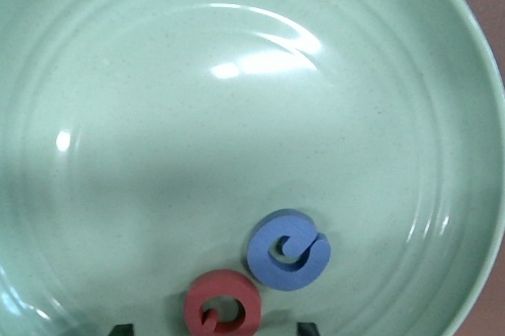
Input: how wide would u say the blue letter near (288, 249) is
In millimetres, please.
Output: 31 millimetres
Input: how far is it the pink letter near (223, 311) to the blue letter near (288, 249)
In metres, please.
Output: 0.041 metres
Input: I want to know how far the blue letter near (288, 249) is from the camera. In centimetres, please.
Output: 15.3 centimetres
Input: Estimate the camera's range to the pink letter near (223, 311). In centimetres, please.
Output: 16.8 centimetres
